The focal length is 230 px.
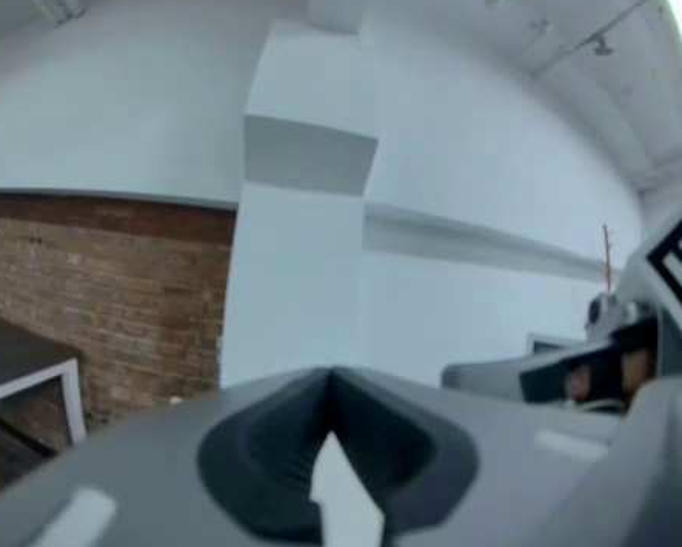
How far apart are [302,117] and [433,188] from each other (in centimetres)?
59.8

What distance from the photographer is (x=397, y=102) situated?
890mm

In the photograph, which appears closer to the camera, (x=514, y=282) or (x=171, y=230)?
(x=171, y=230)

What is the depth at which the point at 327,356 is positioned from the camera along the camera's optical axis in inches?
27.96

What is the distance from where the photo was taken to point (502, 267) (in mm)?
1174

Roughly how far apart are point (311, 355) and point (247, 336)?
204mm

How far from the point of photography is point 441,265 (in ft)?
3.456

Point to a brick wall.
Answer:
(93, 284)

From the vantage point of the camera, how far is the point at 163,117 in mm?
635

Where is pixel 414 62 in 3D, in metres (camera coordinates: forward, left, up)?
(0.958, -0.428, 1.145)

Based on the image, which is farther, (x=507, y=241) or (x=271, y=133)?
(x=507, y=241)

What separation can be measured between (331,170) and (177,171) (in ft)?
1.787

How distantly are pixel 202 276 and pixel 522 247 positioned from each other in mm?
1673

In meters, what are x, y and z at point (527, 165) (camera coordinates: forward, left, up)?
(1.123, -1.149, 0.628)

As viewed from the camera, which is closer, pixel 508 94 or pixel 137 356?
pixel 137 356

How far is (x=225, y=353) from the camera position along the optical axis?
2.082 feet

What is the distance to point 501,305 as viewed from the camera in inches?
45.44

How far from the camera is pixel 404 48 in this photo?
0.953 m
